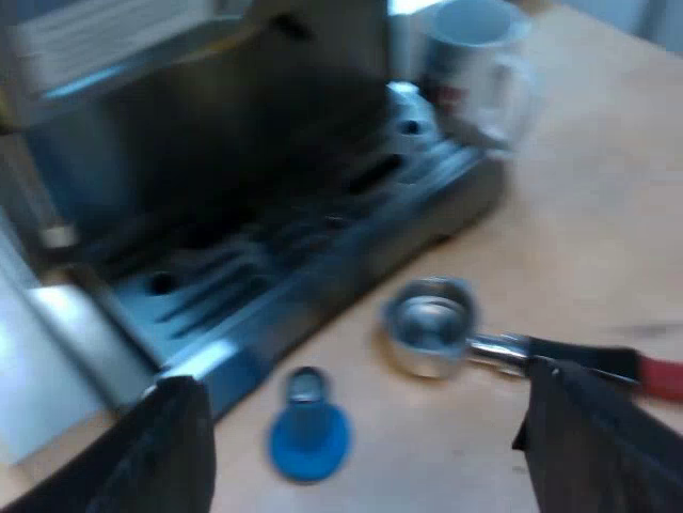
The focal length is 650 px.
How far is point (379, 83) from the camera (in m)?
0.534
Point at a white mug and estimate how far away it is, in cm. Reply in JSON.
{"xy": [475, 64], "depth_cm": 51.2}
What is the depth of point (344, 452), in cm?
37.8
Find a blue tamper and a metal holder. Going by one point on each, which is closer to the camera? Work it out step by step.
Blue tamper: at (308, 428), depth ≈ 35.1 cm
Metal holder: at (431, 326), depth ≈ 42.5 cm
Depths: 35.1 < 42.5
Closer to the camera: blue tamper
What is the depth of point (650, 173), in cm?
54.5
